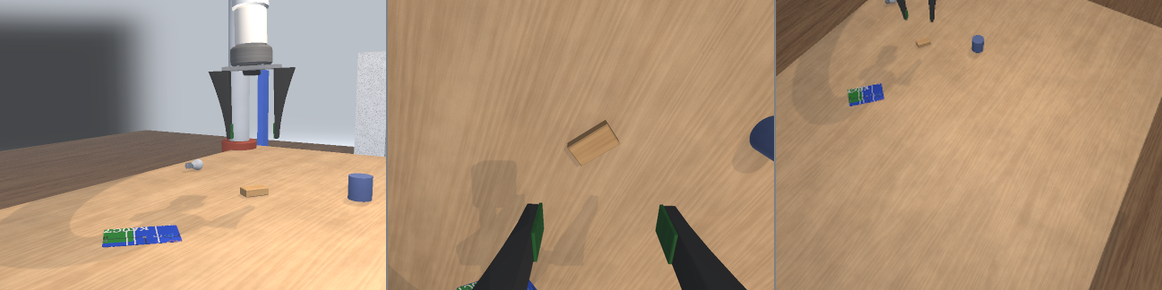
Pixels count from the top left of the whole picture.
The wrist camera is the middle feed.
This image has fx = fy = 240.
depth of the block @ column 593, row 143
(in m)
0.190 meters
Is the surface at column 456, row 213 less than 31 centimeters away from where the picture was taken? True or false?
True
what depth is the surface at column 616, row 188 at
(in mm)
224 millimeters
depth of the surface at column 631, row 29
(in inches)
6.6 inches
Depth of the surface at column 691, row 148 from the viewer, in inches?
8.2 inches
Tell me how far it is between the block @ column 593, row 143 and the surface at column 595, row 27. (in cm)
8.5 centimeters
